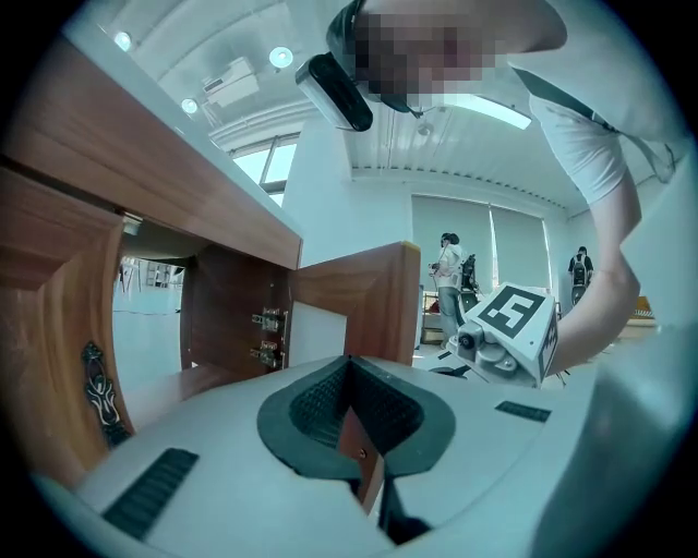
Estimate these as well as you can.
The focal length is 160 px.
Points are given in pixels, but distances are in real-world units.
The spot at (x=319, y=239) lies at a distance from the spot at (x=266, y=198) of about 9.3 ft.
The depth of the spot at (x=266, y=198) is 0.8 ft.
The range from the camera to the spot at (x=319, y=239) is 9.7 ft.
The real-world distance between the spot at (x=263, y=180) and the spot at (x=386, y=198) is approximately 10.6 ft.
